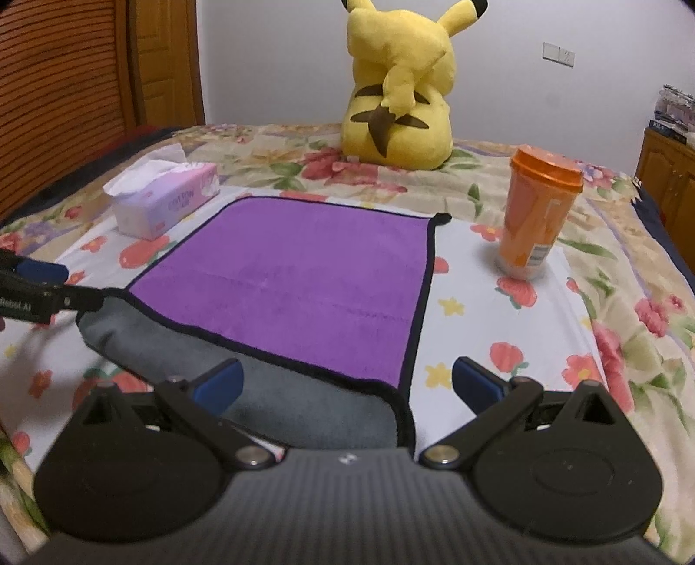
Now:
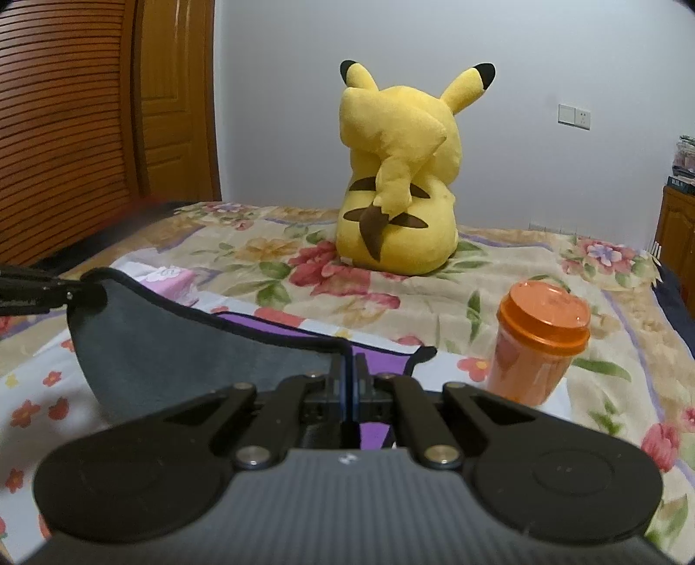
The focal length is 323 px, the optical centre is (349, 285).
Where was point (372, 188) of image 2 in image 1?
[378, 93]
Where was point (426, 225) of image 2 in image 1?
[427, 126]
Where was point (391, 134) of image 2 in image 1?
[397, 46]
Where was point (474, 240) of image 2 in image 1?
[467, 148]
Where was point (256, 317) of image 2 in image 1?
[282, 197]
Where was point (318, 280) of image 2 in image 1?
[329, 174]
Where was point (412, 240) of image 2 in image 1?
[415, 139]
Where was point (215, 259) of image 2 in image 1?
[223, 166]
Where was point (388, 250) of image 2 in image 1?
[394, 146]
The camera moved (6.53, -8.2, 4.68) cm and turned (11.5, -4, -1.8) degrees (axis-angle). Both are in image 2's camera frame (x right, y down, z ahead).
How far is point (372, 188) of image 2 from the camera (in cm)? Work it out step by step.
Match in image 1: (378, 93)
Lens distortion: too large to triangulate
Estimated depth ≈ 56.3 cm
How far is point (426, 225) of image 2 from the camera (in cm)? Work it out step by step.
Match in image 1: (427, 126)
Lens distortion: too large to triangulate
Estimated depth ≈ 55.9 cm
